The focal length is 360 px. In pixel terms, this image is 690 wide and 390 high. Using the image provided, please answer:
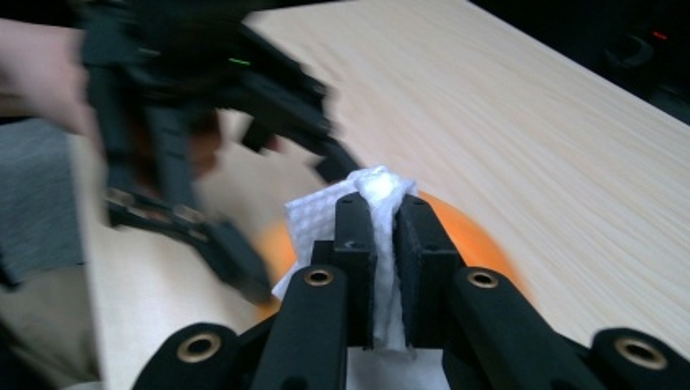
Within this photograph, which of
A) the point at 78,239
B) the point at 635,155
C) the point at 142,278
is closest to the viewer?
the point at 142,278

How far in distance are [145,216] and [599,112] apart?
47.6cm

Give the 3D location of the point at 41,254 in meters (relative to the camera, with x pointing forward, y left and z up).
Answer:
(0.964, 0.832, -0.164)

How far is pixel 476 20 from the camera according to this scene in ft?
1.831

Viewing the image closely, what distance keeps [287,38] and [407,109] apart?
200 mm

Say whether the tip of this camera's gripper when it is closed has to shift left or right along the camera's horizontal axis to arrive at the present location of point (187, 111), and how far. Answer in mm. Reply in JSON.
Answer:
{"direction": "left", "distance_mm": 77}

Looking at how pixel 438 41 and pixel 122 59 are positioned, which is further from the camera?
pixel 438 41

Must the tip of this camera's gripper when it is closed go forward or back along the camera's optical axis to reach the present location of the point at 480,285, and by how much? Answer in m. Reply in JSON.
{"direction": "back", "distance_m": 0.047}

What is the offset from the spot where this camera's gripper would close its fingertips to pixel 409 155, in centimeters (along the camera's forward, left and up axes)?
(21.6, -5.1, 4.3)

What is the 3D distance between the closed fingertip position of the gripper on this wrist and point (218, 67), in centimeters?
10.3

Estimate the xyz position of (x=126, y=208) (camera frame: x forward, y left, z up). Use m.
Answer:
(0.121, 0.075, -0.005)

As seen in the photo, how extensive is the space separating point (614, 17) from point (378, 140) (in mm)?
1502

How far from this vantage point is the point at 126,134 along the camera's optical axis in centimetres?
12.6

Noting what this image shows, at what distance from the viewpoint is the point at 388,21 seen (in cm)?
52.4

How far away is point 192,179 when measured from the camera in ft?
0.435

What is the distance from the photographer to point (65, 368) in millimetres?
261

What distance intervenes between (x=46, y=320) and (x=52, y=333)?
0.012m

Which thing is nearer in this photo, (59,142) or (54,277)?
(54,277)

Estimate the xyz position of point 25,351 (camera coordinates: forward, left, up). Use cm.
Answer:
(25.9, 23.5, -11.6)

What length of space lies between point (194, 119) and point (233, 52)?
0.040m

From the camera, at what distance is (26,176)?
3.721 feet

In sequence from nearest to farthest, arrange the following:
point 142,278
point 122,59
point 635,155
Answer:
1. point 122,59
2. point 142,278
3. point 635,155

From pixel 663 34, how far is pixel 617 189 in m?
1.613

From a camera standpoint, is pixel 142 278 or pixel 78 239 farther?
pixel 78 239

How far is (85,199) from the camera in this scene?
0.261 metres

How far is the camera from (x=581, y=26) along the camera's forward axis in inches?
53.74

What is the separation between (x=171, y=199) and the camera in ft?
0.410
